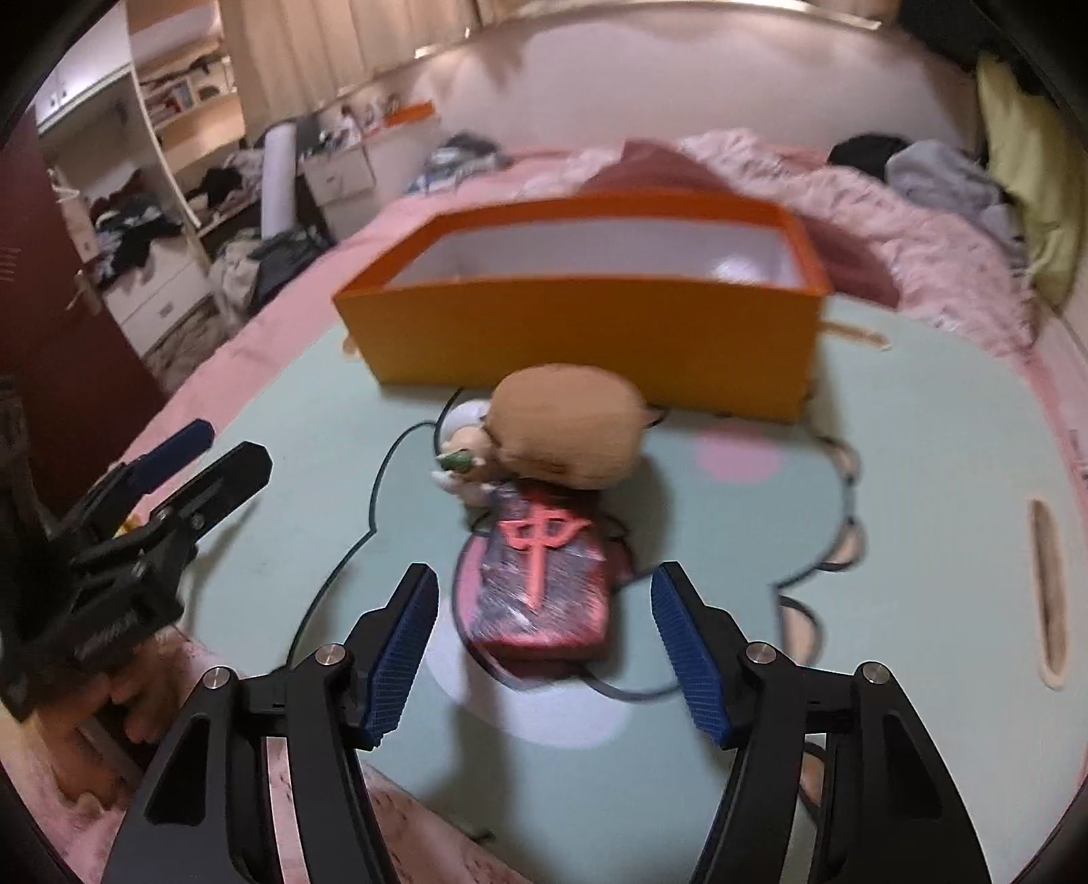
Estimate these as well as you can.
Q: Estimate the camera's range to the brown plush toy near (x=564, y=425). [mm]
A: 122 mm
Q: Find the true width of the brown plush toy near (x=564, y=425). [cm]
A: 4.8 cm
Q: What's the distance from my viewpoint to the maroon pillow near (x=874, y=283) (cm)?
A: 22.5 cm
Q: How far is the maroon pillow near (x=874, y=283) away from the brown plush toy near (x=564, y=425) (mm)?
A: 296 mm
